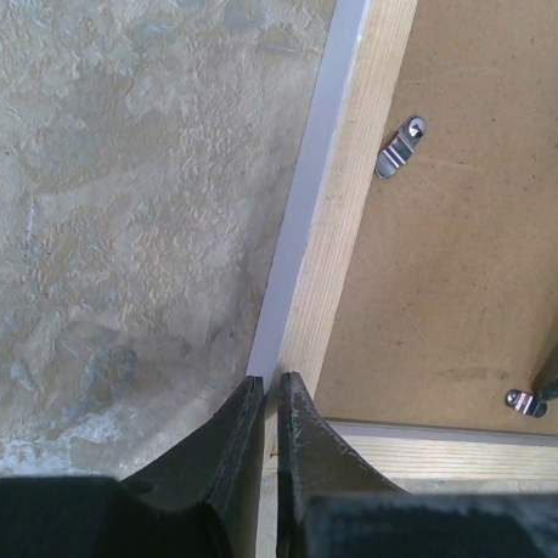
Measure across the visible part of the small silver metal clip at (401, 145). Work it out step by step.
Actual size ~ 2.3 cm
Endpoints: (377, 175), (424, 119)
Size in the image = sqrt((424 - 377)**2 + (175 - 119)**2) = 73 px
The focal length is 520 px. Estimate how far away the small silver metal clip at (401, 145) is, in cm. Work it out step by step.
Depth = focal length * actual size / size in the image = 520 * 2.3 / 73 = 16.4 cm
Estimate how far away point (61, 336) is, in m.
0.142
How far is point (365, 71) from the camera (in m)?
0.141
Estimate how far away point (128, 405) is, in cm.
15.4
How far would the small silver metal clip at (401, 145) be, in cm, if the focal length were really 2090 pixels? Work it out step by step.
Depth = focal length * actual size / size in the image = 2090 * 2.3 / 73 = 65.8 cm
